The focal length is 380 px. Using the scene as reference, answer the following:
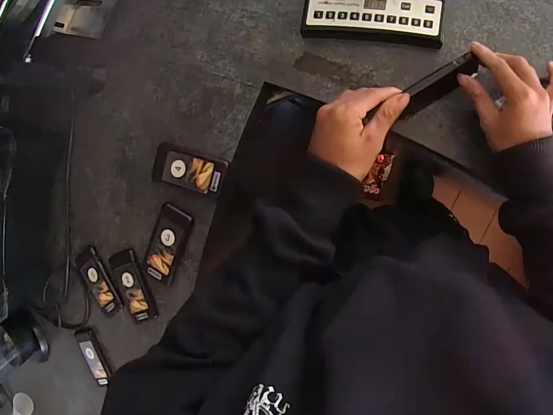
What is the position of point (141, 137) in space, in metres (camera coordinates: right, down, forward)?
(-0.175, -0.093, 0.452)

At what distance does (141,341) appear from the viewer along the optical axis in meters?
0.499

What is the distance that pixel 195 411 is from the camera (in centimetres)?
22.3

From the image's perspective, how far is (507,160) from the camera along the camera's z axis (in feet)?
0.954

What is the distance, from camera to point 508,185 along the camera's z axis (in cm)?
29.8

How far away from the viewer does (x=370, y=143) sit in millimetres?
325

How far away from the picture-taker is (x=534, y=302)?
0.268 meters

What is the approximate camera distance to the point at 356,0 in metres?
0.351

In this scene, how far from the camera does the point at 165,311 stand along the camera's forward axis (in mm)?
480

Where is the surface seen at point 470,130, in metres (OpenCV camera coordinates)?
(0.199, -0.091, 0.359)

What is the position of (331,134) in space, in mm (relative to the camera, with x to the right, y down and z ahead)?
(45, -65, 325)

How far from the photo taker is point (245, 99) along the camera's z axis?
415 mm
